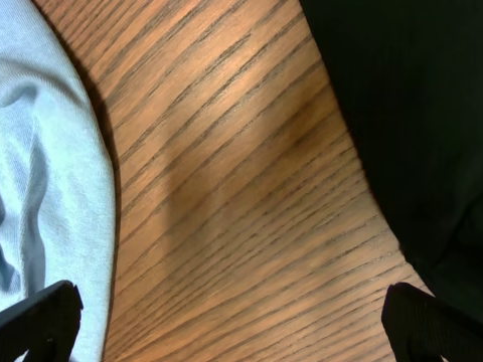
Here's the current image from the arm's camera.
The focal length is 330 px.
- In the picture from the camera on the wrist, what's the up/down difference between the black fabric at (x=441, y=64) and the gripper's direction line? Use m.
- Jog 0.059 m up.
- Along the approach direction, how far must the gripper still advance to reach the pale blue cloth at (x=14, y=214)? Use m.
- The pale blue cloth: 0.080 m.
- how much further does the gripper need to advance to be level with the black fabric at (x=441, y=64)
Use m.
- Approx. 0.064 m.
